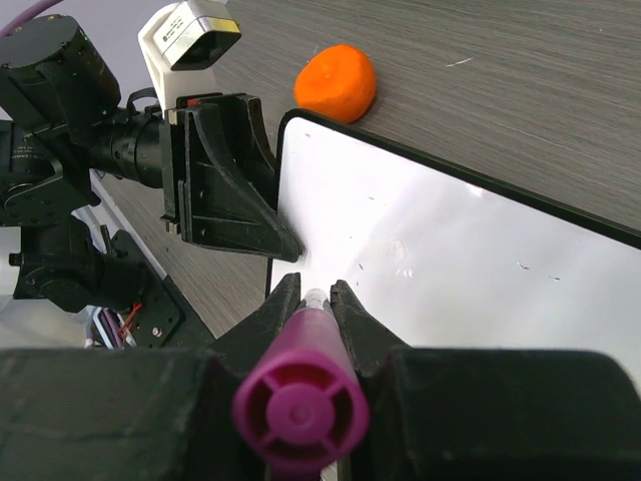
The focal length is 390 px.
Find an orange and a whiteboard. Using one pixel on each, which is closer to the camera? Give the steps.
Orange: at (335, 87), depth ≈ 37.3 cm
Whiteboard: at (459, 266), depth ≈ 19.5 cm
Depths: 19.5 < 37.3
Closer to the camera: whiteboard
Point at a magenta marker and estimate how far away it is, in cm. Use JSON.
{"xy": [301, 410], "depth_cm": 5.5}
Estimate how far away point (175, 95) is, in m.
0.26
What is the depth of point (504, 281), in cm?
18.2
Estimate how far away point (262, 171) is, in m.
0.30
